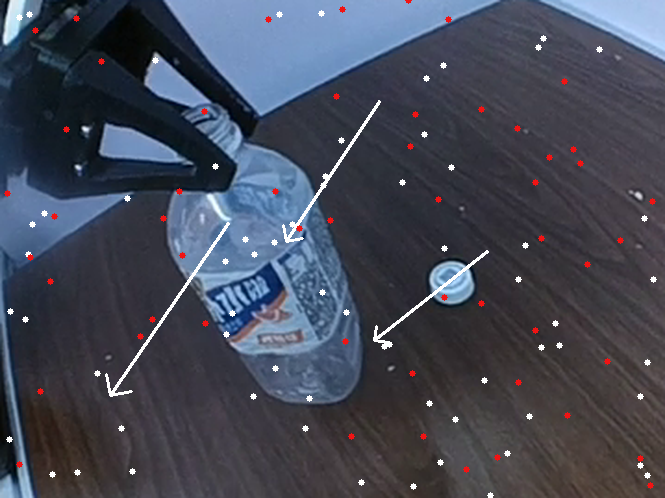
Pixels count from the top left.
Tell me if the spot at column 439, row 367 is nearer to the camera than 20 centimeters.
no

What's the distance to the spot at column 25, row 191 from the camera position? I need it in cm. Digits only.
66.0

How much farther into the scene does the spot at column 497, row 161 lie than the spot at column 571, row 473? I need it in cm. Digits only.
19.6

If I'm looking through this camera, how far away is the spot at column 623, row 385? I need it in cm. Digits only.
35.1

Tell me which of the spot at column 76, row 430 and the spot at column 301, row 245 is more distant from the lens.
spot at column 76, row 430

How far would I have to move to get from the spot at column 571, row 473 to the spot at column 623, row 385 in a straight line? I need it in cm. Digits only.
6.7

